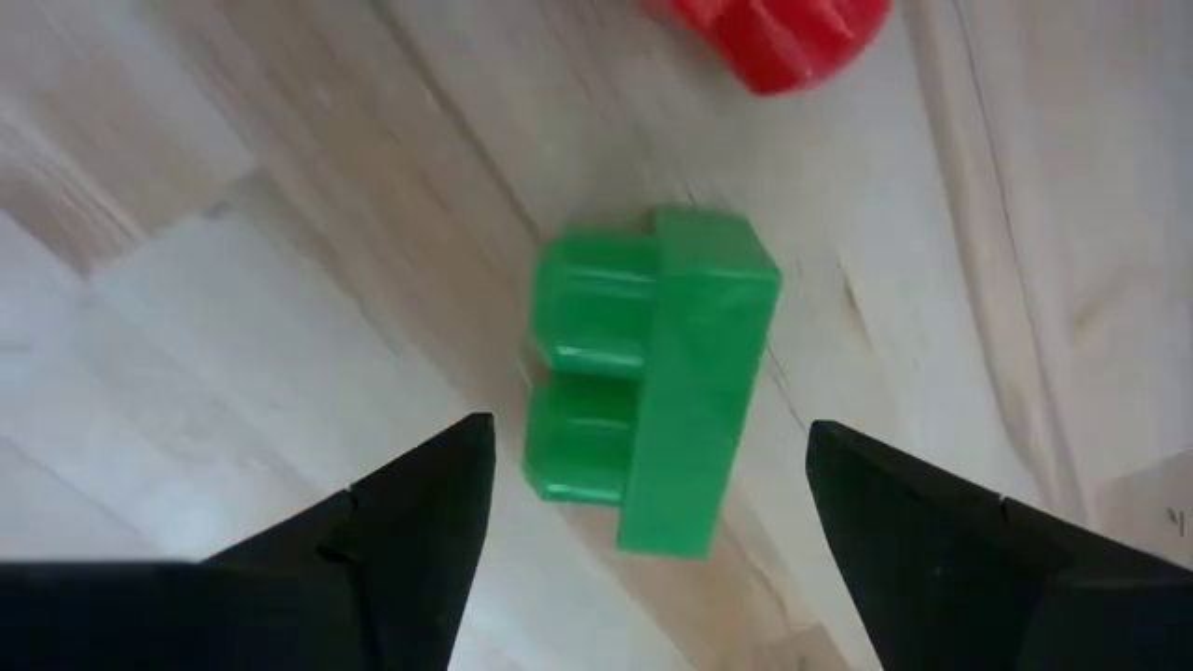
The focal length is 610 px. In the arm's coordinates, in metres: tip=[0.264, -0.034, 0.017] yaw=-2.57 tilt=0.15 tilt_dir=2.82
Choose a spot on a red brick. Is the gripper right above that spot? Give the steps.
Red brick: pixel (783, 40)
Spot straight below the gripper: (654, 440)
Gap right in the image ~ 0.015 m
Gap up in the image ~ 0.065 m
Image right, in the arm's axes = (cos(yaw), sin(yaw)) = (cos(-2.57), sin(-2.57)) = (-0.841, -0.541)
Image up, in the arm's axes = (-sin(yaw), cos(yaw)) = (0.541, -0.841)
Move = gap right * image right + gap up * image up = 0.015 * (-0.841, -0.541) + 0.065 * (0.541, -0.841) = (0.023, -0.063) m
New position = tip + move = (0.264, -0.034) + (0.023, -0.063) = (0.287, -0.097) m
Length of the move = sqrt(0.023**2 + (-0.063)**2) = 0.067 m
Lined up (within 0.02 m)? 0.067 >= 0.02, so no
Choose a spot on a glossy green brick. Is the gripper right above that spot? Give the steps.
Glossy green brick: pixel (653, 381)
Spot straight below the gripper: (654, 440)
Gap right in the image ~ -0.002 m
Gap up in the image ~ 0.014 m
Image right, in the arm's axes = (cos(yaw), sin(yaw)) = (cos(-2.57), sin(-2.57)) = (-0.841, -0.541)
Image up, in the arm's axes = (-sin(yaw), cos(yaw)) = (0.541, -0.841)
Move = gap right * image right + gap up * image up = -0.002 * (-0.841, -0.541) + 0.014 * (0.541, -0.841) = (0.009, -0.011) m
New position = tip + move = (0.264, -0.034) + (0.009, -0.011) = (0.273, -0.045) m
Length of the move = sqrt(0.009**2 + (-0.011)**2) = 0.014 m
Lined up (within 0.02 m)? 0.014 < 0.02, so yes
